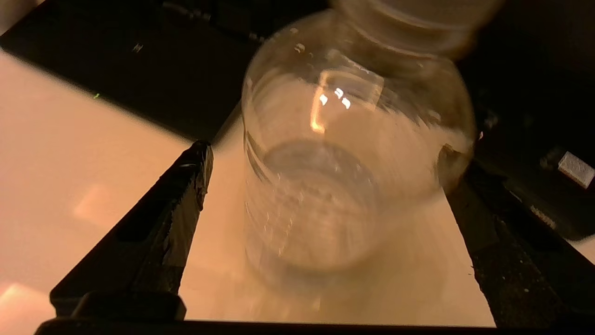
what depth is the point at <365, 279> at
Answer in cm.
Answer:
19.2
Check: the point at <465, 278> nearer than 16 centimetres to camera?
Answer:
No
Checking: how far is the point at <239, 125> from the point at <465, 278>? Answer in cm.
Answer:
19.7
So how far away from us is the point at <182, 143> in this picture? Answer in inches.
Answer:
8.7
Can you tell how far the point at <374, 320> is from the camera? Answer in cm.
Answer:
17.9
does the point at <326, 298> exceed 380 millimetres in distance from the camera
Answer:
No
